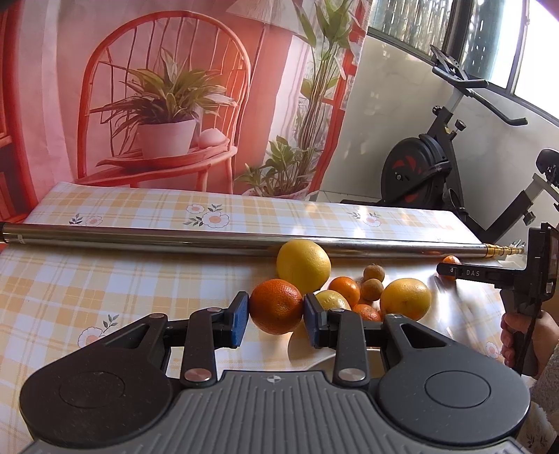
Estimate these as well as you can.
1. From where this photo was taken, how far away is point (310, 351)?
232 mm.
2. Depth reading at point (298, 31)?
553 mm.
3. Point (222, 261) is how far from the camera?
302 mm.
